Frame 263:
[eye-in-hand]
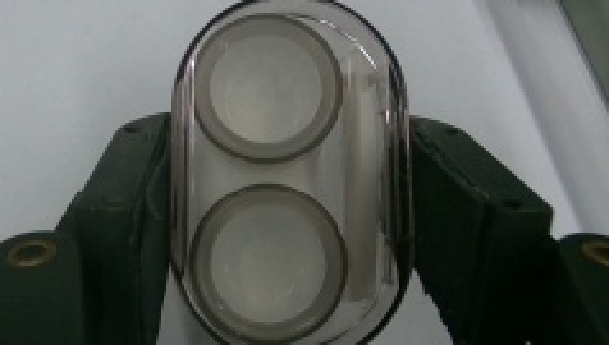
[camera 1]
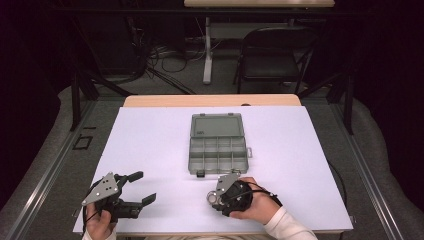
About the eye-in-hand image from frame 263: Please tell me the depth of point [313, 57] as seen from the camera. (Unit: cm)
8.5 cm
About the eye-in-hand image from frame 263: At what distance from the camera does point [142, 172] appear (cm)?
7.4 cm
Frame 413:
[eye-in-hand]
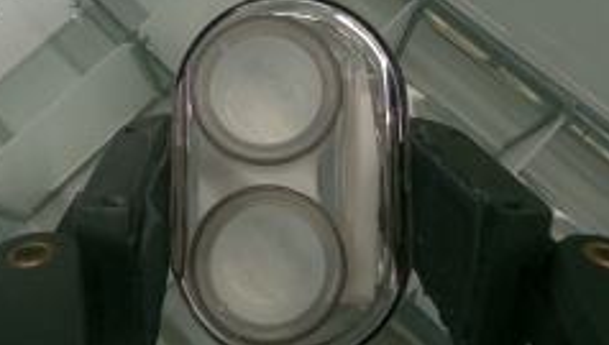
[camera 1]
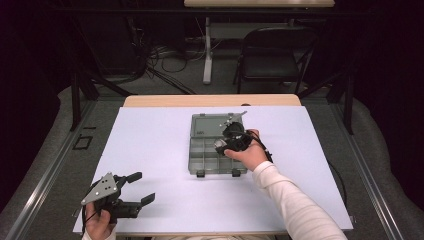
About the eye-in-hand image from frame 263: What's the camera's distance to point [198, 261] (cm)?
8.2 cm
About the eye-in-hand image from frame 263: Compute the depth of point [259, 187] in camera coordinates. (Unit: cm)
8.2 cm
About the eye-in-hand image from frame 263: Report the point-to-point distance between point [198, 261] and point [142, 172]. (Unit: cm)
1.7 cm
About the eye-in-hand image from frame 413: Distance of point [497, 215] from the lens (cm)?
7.0 cm
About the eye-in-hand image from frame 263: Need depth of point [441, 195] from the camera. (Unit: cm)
7.9 cm
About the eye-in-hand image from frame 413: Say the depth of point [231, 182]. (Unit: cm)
8.4 cm
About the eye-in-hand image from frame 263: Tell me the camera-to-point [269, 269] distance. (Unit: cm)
8.1 cm
